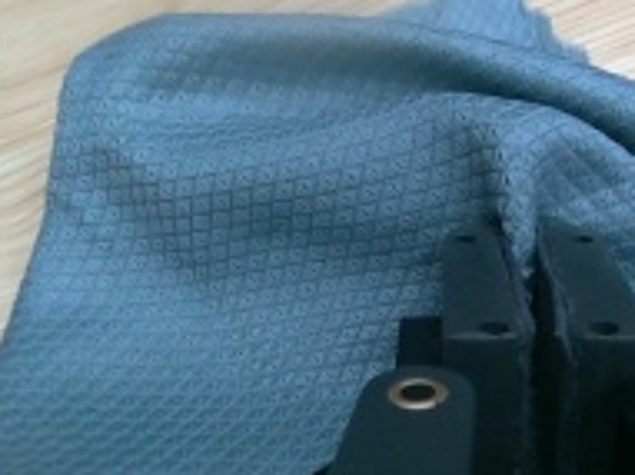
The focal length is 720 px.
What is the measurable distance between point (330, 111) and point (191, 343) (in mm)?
58

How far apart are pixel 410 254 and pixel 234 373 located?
35mm

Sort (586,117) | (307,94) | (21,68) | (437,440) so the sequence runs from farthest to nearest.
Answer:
1. (21,68)
2. (307,94)
3. (586,117)
4. (437,440)

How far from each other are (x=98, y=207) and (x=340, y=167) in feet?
0.149

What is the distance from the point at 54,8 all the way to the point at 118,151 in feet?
0.223

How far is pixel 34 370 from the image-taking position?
0.380 ft

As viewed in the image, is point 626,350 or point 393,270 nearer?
point 626,350

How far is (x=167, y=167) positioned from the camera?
13.6 cm

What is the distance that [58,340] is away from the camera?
12.1 cm

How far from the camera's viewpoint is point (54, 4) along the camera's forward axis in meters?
0.190

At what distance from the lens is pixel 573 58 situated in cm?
16.4

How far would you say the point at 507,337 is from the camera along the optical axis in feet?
0.247

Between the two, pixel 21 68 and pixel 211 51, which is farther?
pixel 21 68

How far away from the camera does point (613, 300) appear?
8.1cm

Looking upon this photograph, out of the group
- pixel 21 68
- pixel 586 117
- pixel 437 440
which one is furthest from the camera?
pixel 21 68

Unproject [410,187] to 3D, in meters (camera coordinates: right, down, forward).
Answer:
(0.016, -0.009, 0.124)

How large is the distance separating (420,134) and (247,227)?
34mm

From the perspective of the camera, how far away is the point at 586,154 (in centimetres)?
12.5

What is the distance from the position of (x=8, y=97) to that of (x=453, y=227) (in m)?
0.110

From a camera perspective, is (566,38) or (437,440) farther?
(566,38)

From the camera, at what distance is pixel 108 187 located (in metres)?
0.139

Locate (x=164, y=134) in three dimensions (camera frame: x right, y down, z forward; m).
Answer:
(-0.029, -0.020, 0.148)

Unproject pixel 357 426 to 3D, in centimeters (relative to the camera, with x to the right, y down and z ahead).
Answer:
(0.4, 1.7, 6.6)
